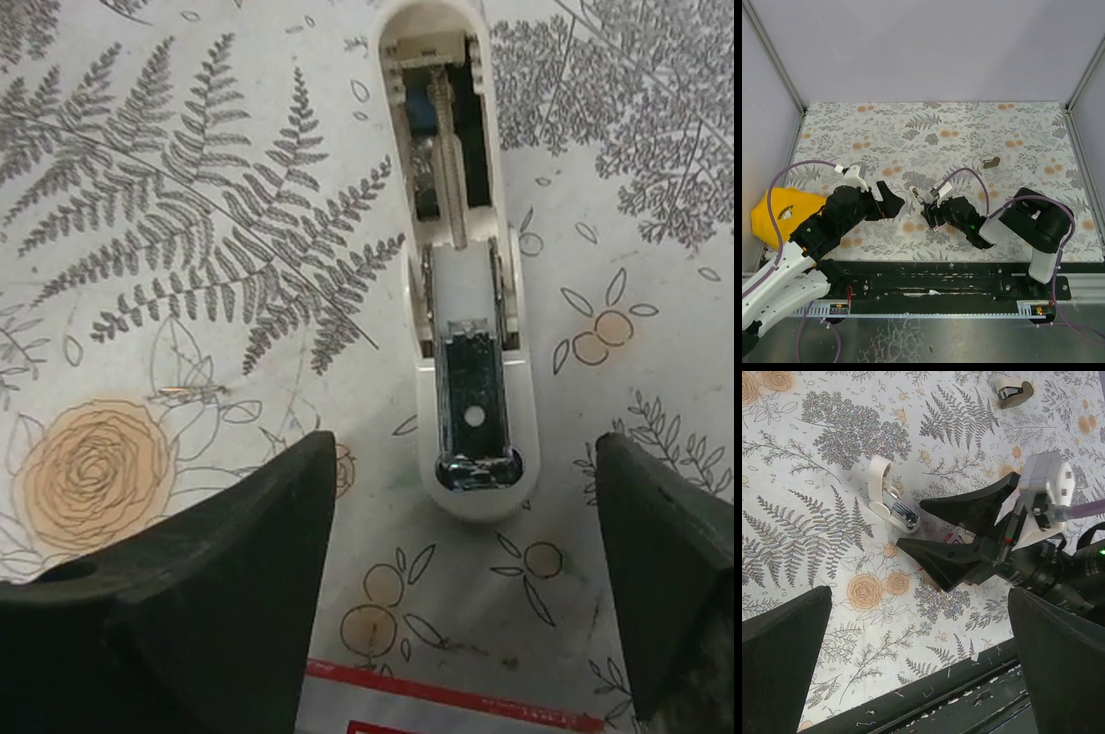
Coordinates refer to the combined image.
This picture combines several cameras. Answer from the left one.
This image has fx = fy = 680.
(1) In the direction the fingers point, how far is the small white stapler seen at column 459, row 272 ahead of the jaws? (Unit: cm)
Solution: 3.4 centimeters
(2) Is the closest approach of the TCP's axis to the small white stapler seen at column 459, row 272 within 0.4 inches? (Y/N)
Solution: N
